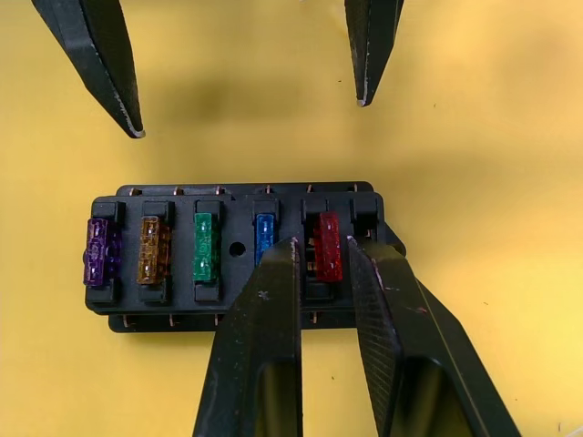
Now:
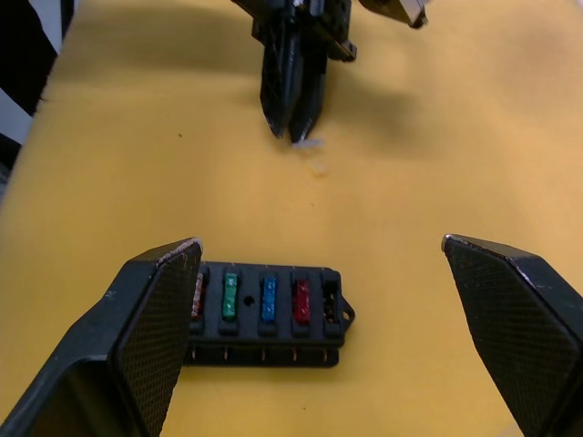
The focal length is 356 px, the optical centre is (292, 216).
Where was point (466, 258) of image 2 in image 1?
on the gripper
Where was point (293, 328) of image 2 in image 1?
[307, 287]
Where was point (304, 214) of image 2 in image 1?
[329, 95]
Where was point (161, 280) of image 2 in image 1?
on the gripper
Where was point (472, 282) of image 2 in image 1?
on the gripper
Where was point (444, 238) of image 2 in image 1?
on the gripper
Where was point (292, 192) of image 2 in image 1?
[310, 61]
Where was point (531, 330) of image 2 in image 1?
on the gripper
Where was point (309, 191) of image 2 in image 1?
[335, 57]
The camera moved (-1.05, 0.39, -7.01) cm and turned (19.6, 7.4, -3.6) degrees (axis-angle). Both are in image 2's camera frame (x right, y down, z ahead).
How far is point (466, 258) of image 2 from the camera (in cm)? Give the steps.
Match in image 1: it moves with the camera, so can't triangulate
Depth ~ 9.2 cm
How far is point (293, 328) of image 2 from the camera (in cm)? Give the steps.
Match in image 1: (307, 287)
Lens distortion: small
Corrected for the turn = (307, 287) rotated by (-19.6, -7.4, 3.6) degrees = (250, 429)
Disparity in y = 429 - 328 = 101 px
Pixels from centre = 429 - 216 = 213 px
Depth = (focal length * move down - pixels from centre * move ahead) / disparity = (356 * 0.39 - 213 * (-7.01)) / 101 = (138.84 - (-1493.13)) / 101 = 1631.97 / 101 = 16.2 cm
